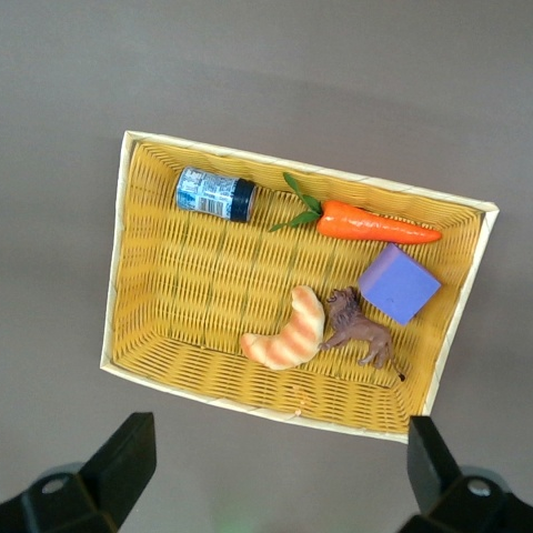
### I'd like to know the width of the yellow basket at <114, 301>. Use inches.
15.0

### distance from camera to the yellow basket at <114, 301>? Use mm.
483

